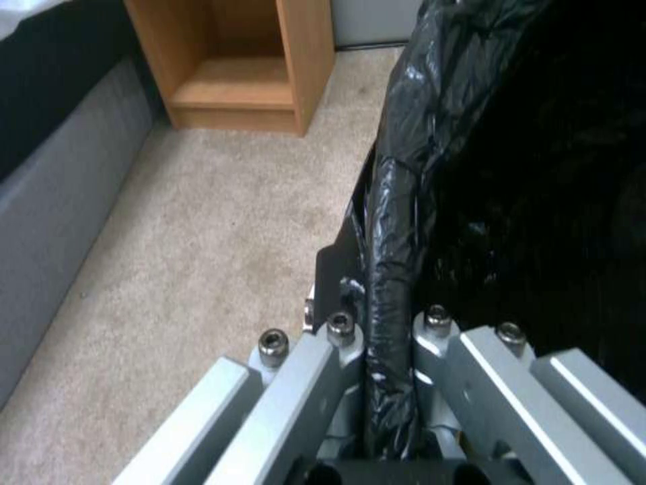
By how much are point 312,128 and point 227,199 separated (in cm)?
25.7

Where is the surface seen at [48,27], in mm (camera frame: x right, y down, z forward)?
(-492, -293, 578)

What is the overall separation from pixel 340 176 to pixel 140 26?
551 mm

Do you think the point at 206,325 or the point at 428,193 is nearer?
the point at 428,193

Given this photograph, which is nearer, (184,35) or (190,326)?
(190,326)

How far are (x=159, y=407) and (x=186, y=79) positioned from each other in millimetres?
705

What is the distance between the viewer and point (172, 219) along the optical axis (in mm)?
719

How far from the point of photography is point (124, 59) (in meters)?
0.796

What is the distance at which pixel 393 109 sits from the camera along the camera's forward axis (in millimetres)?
118

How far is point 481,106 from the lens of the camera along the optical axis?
0.115 meters

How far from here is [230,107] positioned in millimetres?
840

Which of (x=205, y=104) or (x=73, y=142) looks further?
(x=205, y=104)

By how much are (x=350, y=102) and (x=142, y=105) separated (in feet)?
1.846

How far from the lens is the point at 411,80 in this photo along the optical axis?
11.6 cm

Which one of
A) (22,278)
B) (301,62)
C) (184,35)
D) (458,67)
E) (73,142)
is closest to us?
(458,67)

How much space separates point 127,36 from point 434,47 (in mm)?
898

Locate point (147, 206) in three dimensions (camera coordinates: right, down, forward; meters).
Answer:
(-0.408, -0.069, 0.758)

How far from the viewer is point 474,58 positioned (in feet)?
0.373

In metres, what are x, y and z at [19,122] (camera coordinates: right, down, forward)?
(-0.503, -0.153, 0.536)

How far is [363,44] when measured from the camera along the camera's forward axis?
103.3 cm

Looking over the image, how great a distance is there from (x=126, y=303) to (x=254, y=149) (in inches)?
15.32

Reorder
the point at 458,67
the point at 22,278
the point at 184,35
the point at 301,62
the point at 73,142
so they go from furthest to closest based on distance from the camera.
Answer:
1. the point at 184,35
2. the point at 301,62
3. the point at 73,142
4. the point at 22,278
5. the point at 458,67

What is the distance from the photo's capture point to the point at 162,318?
580mm
